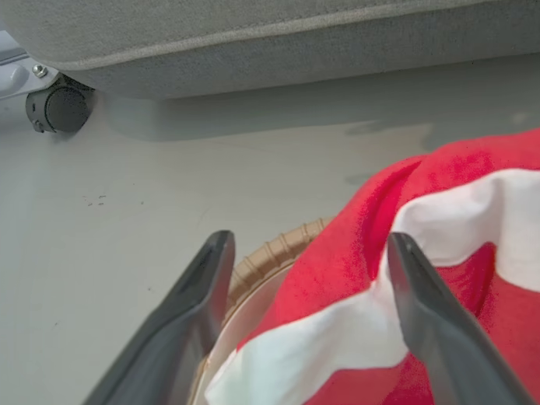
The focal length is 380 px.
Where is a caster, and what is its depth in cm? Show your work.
Position in the image: (59, 109)
Opposite edges: (26, 103), (89, 103)
Apparent size = 89 − 26 = 63 px
Real size ≈ 6.9 cm
Distance from the camera = focal length × real size / apparent size = 380 × 6.9 / 63 = 41.6 cm
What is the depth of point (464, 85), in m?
0.367
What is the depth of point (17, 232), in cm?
41.2
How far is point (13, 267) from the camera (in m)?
0.391
